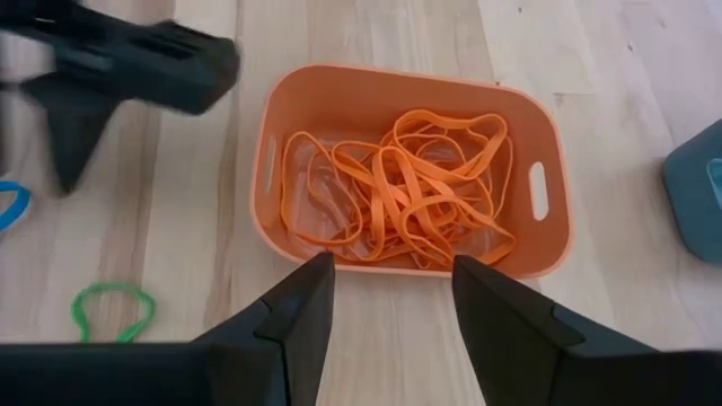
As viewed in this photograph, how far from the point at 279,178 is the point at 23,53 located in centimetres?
18.7

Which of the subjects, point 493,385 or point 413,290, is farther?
point 413,290

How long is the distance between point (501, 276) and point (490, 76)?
23.3 centimetres

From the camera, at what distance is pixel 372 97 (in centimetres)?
20.6

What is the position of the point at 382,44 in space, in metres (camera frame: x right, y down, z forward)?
(0.016, -0.121, 0.274)

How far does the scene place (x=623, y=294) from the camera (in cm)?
23.6

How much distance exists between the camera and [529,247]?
19.9 cm

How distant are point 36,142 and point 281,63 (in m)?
0.154

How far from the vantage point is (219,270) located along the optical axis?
0.673 feet

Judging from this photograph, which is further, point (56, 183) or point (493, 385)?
point (56, 183)

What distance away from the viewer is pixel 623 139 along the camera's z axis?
0.912ft

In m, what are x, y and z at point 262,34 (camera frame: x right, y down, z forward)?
(-0.071, -0.122, 0.261)

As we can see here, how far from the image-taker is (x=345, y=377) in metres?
0.197

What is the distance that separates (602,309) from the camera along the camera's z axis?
231mm

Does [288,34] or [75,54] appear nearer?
[75,54]

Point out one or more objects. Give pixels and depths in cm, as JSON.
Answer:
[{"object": "orange basket", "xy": [408, 169], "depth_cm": 20.0}]

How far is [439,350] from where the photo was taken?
0.685ft

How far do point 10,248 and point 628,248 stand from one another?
0.373 m
